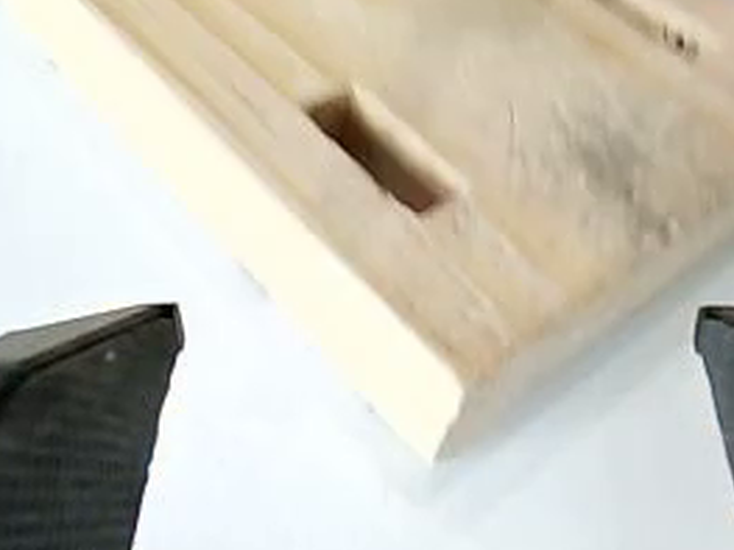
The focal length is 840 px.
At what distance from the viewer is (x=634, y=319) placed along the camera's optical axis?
0.168 m

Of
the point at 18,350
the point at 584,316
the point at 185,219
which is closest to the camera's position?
the point at 18,350

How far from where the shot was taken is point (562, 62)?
0.588 feet

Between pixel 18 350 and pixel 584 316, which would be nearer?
pixel 18 350

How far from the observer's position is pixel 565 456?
14.6 centimetres

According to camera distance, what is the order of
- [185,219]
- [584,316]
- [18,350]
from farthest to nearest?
[185,219]
[584,316]
[18,350]

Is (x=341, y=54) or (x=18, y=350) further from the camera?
(x=341, y=54)

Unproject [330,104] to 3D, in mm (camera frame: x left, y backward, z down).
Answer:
(7, -163, -33)

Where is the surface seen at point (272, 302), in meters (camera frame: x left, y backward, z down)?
(0.018, -0.160, 0.005)

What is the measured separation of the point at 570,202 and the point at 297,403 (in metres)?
0.061

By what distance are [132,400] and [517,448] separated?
0.254 ft

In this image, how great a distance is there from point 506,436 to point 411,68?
0.076 metres

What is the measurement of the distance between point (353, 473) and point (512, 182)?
2.34 inches

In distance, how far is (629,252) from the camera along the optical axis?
0.483 feet

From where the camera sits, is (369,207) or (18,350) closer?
(18,350)

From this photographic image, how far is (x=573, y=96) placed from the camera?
17.3 centimetres

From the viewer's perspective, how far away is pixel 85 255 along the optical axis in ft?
0.532

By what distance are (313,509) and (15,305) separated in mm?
65

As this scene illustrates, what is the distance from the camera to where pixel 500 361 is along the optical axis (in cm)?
13.1

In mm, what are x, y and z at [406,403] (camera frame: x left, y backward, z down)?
(-7, -139, 21)

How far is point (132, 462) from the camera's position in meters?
0.089

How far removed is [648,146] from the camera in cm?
16.6

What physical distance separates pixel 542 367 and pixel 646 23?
103 millimetres
